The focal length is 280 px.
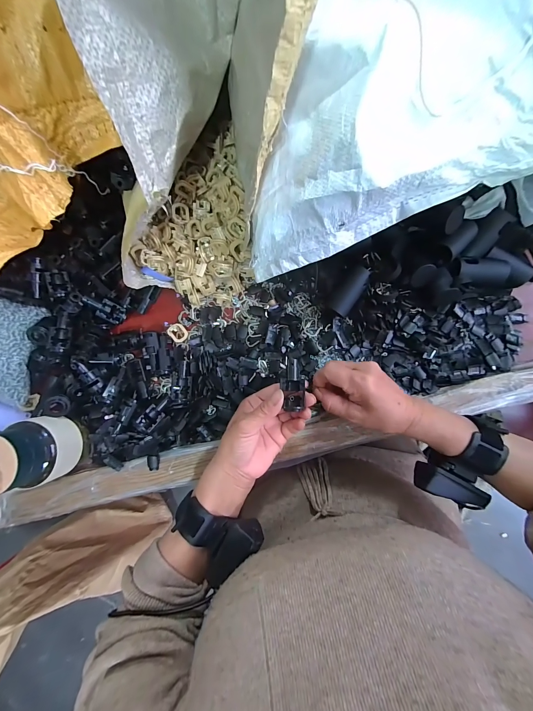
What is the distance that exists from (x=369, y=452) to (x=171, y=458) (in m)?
0.301

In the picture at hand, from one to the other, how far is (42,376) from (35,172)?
247 mm

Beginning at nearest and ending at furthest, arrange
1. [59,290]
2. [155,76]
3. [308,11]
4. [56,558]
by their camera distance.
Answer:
[308,11] < [155,76] < [59,290] < [56,558]

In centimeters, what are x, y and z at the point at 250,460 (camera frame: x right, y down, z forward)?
(-1.7, 11.1, 29.0)

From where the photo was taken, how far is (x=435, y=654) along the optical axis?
16.0 centimetres

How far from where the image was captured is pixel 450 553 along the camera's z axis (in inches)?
8.36

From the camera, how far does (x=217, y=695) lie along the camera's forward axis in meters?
0.172

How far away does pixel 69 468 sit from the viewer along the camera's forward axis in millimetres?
342

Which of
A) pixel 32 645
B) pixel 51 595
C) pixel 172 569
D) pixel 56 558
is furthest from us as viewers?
pixel 32 645

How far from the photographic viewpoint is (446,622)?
171 millimetres

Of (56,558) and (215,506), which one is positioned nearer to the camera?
(215,506)

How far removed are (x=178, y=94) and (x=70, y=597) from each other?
3.014 ft

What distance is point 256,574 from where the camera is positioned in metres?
0.224

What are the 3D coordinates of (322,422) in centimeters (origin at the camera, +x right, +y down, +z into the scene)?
(7.3, 8.7, 35.8)

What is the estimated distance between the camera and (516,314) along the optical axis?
0.368m

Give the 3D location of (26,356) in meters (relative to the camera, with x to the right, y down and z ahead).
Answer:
(-0.304, 0.002, 0.349)

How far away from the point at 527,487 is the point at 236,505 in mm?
280

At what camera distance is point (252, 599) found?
20.8 centimetres

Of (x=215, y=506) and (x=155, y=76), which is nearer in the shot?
(x=155, y=76)

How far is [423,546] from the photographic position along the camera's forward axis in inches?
8.42

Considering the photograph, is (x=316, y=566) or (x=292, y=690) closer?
(x=292, y=690)

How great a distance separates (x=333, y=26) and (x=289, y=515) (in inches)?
19.96

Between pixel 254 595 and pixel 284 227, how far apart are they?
0.330 metres
